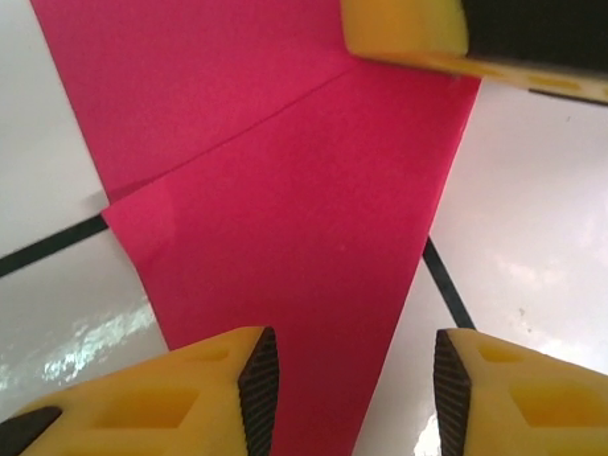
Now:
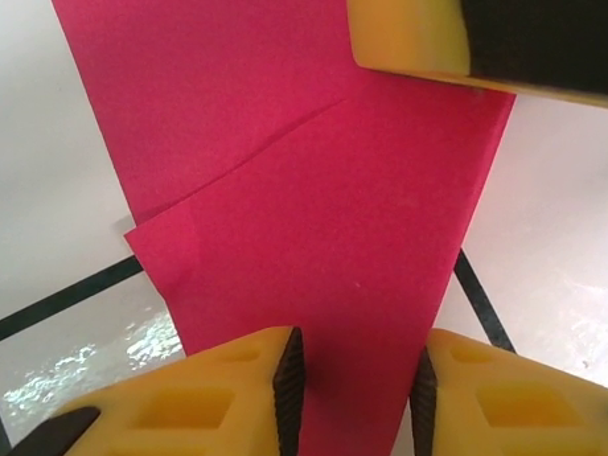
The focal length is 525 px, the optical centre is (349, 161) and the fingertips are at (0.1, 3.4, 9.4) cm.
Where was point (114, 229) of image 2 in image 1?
[85, 204]
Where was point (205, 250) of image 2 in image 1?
[182, 225]
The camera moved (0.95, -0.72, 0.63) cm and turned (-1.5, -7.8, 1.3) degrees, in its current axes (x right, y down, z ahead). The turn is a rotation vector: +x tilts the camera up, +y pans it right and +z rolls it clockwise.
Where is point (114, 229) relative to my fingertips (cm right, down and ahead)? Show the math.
Match in image 1: (85, 204)
Lens distortion: small
Corrected for the turn = (85, 204) rotated by (1.5, 7.8, -1.3) degrees = (170, 193)
Disparity in x = 170 - 114 = 56 px
Pixels from centre = 170 - 349 = -179 px
Depth = (focal length · move right - pixels from centre · move ahead) / disparity = (525 · 0.95 - (-179) · 0.63) / 56 = (498.75 - (-112.77)) / 56 = 611.52 / 56 = 10.9 cm
Right of the camera = (x - centre x) · depth / focal length = (114 - 349) · 10.9 / 525 = -4.9 cm
Down from the camera = (y - centre y) · depth / focal length = (229 - 161) · 10.9 / 525 = 1.4 cm
From the fingertips = (right, down, depth) - fingertips = (-4.9, 1.4, 10.9) - (0.1, 3.4, 9.4) = (-5.0, -2.0, 1.5) cm
Between the fingers? no
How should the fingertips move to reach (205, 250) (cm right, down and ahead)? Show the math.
Match in image 1: (182, 225)
Lens distortion: small
Corrected for the turn = (182, 225) rotated by (1.5, 7.8, -1.3) degrees = (260, 212)
Disparity in x = 260 - 205 = 55 px
Pixels from centre = 260 - 349 = -89 px
Depth = (focal length · move right - pixels from centre · move ahead) / disparity = (525 · 0.95 - (-89) · 0.63) / 55 = (498.75 - (-56.07)) / 55 = 554.82 / 55 = 10.1 cm
Right of the camera = (x - centre x) · depth / focal length = (205 - 349) · 10.1 / 525 = -2.8 cm
Down from the camera = (y - centre y) · depth / focal length = (250 - 161) · 10.1 / 525 = 1.7 cm
From the fingertips = (right, down, depth) - fingertips = (-2.8, 1.7, 10.1) - (0.1, 3.4, 9.4) = (-2.9, -1.7, 0.7) cm
Between the fingers? maybe
